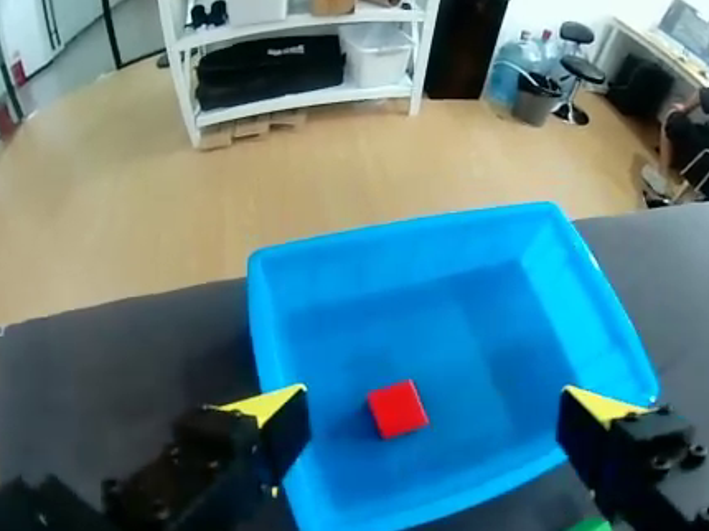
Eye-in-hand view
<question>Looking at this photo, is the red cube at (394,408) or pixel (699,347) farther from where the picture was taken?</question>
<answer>pixel (699,347)</answer>
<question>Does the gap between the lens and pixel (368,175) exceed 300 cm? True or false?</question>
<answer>false</answer>
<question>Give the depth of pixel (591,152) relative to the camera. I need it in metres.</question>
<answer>~1.554 m</answer>
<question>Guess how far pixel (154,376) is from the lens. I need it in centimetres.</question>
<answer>~23.8 cm</answer>
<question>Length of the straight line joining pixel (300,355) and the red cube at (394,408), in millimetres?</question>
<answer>~80 mm</answer>
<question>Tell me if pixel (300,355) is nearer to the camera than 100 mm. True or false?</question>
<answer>false</answer>
